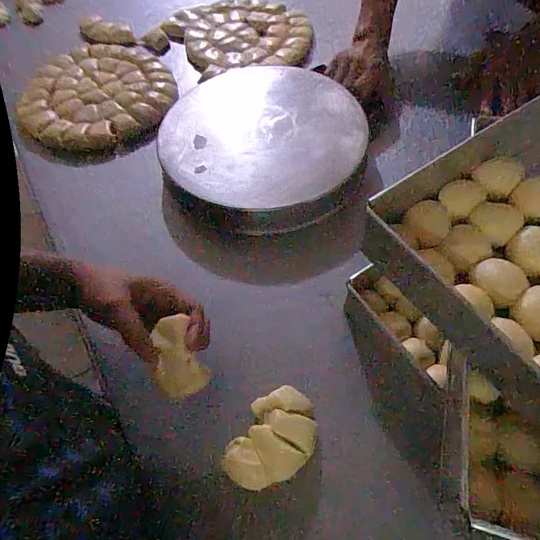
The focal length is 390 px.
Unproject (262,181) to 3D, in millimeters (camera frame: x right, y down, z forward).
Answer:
(-10, -119, 521)

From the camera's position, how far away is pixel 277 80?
0.64 m

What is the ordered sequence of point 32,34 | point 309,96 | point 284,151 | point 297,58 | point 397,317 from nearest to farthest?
point 397,317
point 284,151
point 309,96
point 297,58
point 32,34

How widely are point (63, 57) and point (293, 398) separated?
790 mm

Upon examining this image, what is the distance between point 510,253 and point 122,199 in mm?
524

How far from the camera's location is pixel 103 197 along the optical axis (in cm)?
61.6

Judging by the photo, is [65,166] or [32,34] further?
[32,34]

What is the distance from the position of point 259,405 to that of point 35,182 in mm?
517

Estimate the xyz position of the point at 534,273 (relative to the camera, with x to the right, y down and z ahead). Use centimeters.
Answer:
(21.6, 0.3, 31.8)

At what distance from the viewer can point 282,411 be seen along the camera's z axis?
0.38 m

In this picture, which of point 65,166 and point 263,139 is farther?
point 65,166

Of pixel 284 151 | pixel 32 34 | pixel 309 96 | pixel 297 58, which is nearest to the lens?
pixel 284 151

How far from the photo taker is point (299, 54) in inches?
28.71

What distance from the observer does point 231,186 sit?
51.6 centimetres

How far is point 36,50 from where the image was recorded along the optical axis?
0.80m

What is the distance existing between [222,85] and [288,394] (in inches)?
21.42

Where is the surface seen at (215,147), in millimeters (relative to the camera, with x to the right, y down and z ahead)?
(-79, -176, 562)

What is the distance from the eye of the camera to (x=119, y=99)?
67.5cm

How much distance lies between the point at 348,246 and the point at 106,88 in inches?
20.74

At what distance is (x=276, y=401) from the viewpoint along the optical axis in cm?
38.8

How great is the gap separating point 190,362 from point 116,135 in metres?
0.46

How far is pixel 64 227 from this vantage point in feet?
1.98

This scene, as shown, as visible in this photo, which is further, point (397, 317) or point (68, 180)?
point (68, 180)
